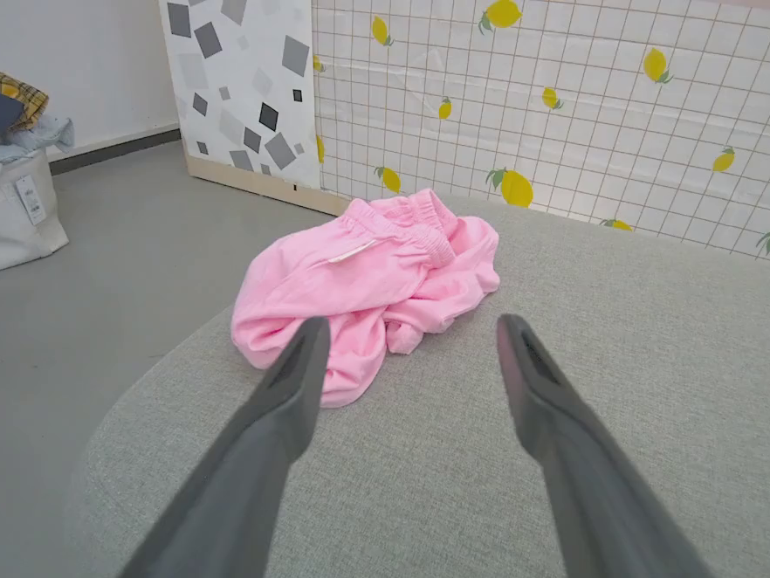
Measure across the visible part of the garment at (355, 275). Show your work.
True size ≈ 11.7 cm
Edges: (318, 227), (412, 349)
Size in pixels = √((412 - 318)² + (349 - 227)²) = 154 px
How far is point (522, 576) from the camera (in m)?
0.195
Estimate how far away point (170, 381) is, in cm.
29.5
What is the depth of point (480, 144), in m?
0.992
